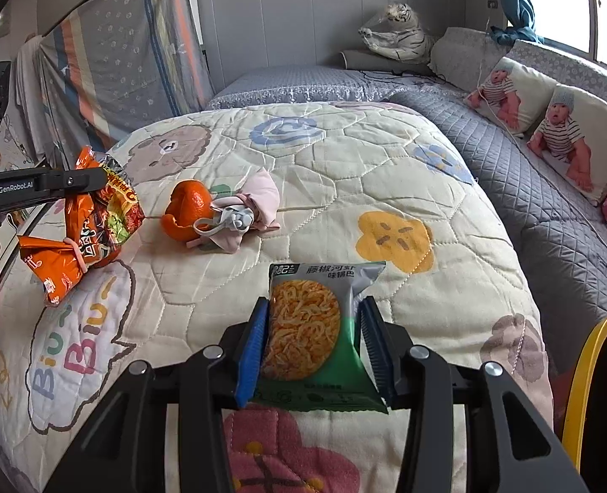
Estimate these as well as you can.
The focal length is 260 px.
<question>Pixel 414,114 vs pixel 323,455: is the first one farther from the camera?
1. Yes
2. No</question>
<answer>1.</answer>
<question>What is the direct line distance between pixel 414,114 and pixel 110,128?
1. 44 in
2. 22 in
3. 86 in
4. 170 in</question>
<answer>3.</answer>
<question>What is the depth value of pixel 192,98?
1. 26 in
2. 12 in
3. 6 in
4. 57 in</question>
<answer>4.</answer>
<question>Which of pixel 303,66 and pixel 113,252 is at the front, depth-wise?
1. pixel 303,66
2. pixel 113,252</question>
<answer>2.</answer>
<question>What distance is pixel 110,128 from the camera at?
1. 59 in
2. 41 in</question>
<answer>1.</answer>
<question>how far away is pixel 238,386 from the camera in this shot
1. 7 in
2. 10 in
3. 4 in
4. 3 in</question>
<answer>4.</answer>
